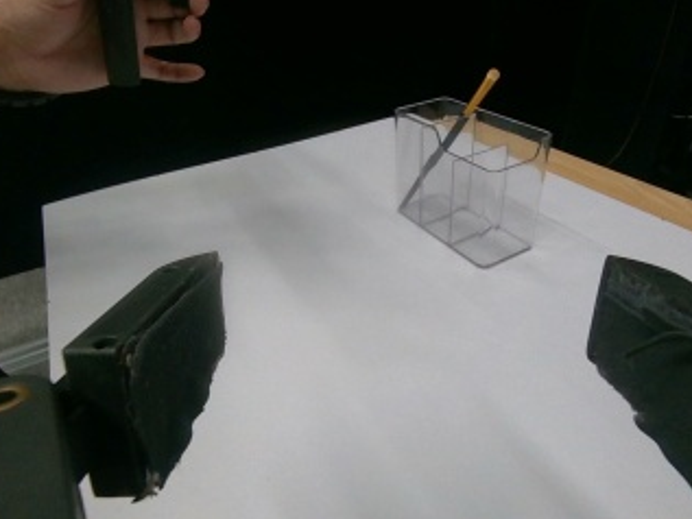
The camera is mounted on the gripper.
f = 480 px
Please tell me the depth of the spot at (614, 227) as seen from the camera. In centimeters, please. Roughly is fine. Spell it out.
Forty-one centimetres

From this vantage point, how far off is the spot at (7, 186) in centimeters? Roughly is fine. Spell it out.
One hundred seventeen centimetres

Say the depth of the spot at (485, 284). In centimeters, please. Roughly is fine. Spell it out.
Thirty-six centimetres

